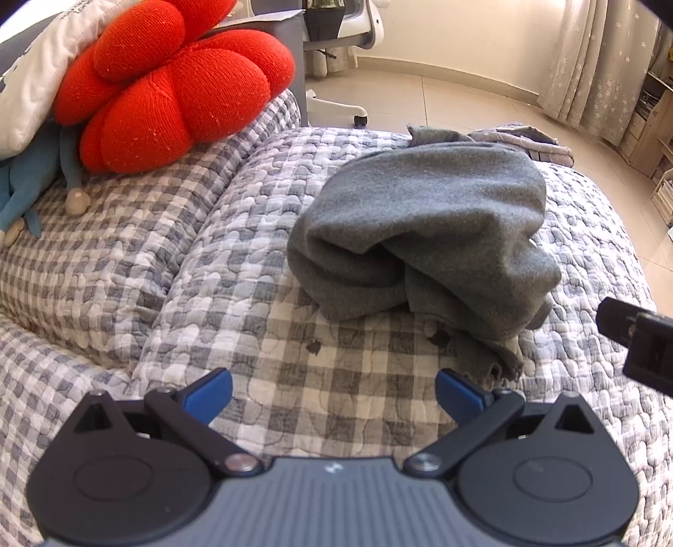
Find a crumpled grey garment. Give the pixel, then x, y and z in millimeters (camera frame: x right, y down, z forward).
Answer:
(425,235), at (51, -34, 168)

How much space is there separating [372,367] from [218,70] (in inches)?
14.59

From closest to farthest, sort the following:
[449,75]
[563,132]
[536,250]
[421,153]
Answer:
1. [536,250]
2. [421,153]
3. [563,132]
4. [449,75]

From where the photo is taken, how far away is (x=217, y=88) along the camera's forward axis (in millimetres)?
293

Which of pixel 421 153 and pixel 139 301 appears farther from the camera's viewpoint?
pixel 139 301

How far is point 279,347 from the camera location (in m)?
0.213

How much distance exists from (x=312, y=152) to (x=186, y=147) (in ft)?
0.538

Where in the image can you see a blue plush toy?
[25,185]

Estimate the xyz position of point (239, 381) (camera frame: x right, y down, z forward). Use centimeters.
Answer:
(-6.2, 5.6, 19.9)

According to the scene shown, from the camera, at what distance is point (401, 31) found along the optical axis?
54.71 inches

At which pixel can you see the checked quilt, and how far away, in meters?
(210, 269), 0.258 meters

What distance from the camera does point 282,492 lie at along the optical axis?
0.166ft

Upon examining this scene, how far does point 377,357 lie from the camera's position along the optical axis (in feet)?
0.677

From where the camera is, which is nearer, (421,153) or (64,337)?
(421,153)

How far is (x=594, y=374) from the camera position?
187mm

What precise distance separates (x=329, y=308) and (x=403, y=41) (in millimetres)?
2072

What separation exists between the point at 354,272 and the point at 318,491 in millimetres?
162

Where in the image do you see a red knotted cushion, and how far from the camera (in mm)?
(168, 84), 283 mm

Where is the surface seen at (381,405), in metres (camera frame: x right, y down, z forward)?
(0.031, 0.068, 0.188)

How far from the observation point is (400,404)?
0.188 m

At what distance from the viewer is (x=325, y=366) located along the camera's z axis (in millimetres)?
205
